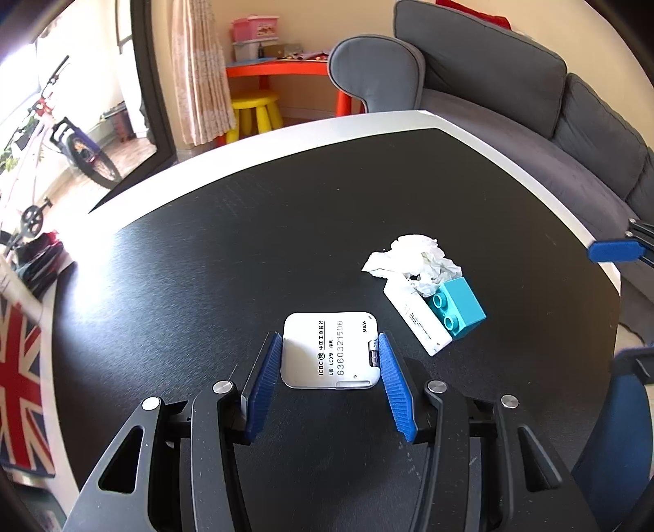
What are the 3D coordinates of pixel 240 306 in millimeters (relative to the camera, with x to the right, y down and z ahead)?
(-61, 20, 164)

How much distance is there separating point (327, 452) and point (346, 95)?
41.81 inches

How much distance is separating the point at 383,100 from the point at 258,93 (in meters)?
0.947

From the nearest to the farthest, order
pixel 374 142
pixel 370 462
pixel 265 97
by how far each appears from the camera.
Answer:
pixel 370 462 < pixel 374 142 < pixel 265 97

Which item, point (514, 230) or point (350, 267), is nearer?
point (350, 267)

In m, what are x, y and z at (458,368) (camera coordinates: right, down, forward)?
(0.084, 0.059, 0.143)

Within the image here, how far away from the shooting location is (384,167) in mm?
275

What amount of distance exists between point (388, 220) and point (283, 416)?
0.178 metres

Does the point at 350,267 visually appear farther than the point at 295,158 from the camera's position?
No

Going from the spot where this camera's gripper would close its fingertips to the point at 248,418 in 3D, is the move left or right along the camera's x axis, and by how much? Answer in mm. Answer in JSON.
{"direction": "left", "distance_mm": 25}

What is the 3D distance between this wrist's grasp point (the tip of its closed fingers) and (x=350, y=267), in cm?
7.3

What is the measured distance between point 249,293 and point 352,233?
96mm

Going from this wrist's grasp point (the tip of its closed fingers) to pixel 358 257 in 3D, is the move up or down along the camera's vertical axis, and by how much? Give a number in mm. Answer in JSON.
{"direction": "up", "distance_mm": 51}

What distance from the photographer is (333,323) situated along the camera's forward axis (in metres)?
0.125

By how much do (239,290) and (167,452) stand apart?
0.129m

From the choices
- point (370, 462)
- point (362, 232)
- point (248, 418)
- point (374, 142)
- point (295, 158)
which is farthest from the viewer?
point (374, 142)

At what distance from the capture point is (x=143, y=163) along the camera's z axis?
0.920m

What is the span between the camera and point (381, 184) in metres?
0.251

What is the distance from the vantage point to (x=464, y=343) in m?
0.153

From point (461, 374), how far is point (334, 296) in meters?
0.102

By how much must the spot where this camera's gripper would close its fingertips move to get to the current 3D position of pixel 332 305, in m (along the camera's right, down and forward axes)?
(0.002, -0.016, 0.037)

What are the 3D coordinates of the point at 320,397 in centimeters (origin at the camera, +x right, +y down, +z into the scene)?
(-0.6, 6.8, 13.3)

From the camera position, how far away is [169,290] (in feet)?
0.551

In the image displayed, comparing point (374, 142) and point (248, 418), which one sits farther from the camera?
point (374, 142)

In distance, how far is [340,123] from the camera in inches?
13.87

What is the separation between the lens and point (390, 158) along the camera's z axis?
11.40 inches

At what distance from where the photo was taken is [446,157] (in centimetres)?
31.0
